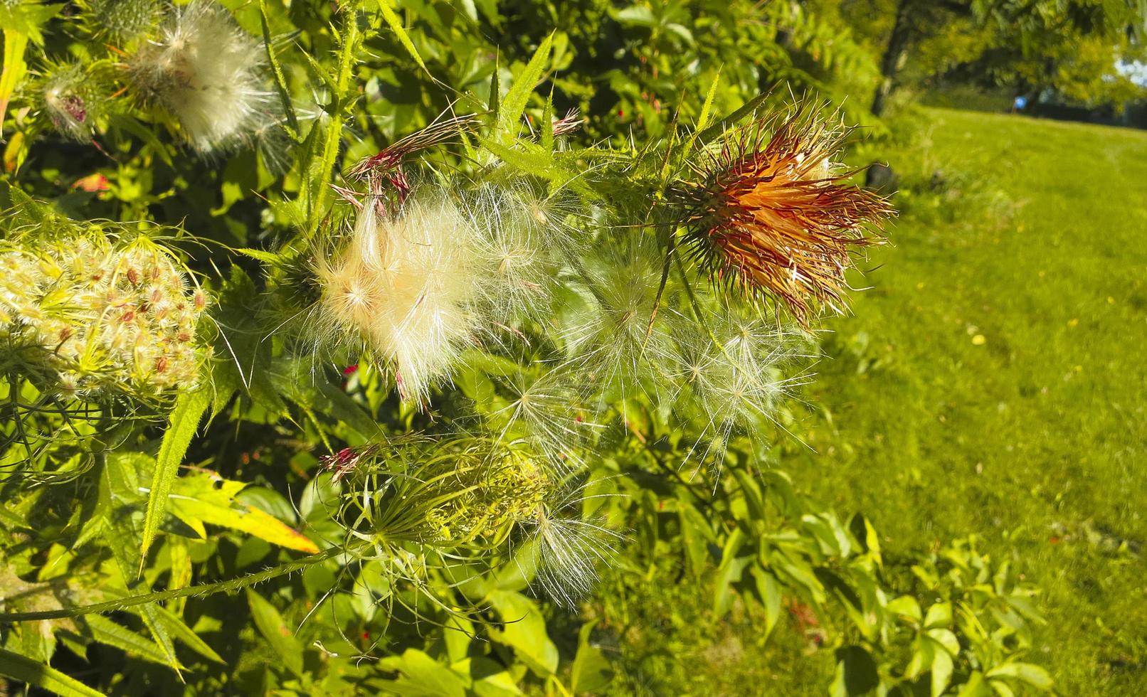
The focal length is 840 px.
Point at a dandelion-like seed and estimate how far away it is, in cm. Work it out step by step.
Location: (432, 280)
Edge pixels: (313, 321), (545, 239)
Size in the image = sqrt((545 - 313)^2 + (321 - 239)^2) = 246 px
True size ≈ 5.0 cm
Distance from the camera = focal length * true size / size in the image = 840 * 5.0 / 246 = 17.1 cm
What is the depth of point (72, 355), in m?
0.142
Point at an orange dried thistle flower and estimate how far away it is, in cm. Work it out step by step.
Location: (779, 212)
Edge pixels: (723, 134), (843, 304)
Size in the image = sqrt((843 - 723)^2 + (304 - 134)^2) = 208 px
True size ≈ 3.8 cm
Distance from the camera = focal length * true size / size in the image = 840 * 3.8 / 208 = 15.3 cm
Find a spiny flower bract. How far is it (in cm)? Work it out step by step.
Location: (70, 99)
Edge pixels: (55, 65), (87, 139)
Size in the image = sqrt((87 - 55)^2 + (139 - 65)^2) = 81 px
True size ≈ 2.3 cm
Distance from the camera = focal length * true size / size in the image = 840 * 2.3 / 81 = 23.9 cm
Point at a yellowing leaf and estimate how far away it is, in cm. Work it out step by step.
Location: (230, 511)
Edge pixels: (172, 486), (318, 548)
Size in the image = sqrt((318 - 172)^2 + (548 - 486)^2) = 159 px
True size ≈ 3.8 cm
Distance from the camera = focal length * true size / size in the image = 840 * 3.8 / 159 = 20.1 cm
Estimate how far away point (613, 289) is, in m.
0.175
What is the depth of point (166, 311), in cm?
14.9
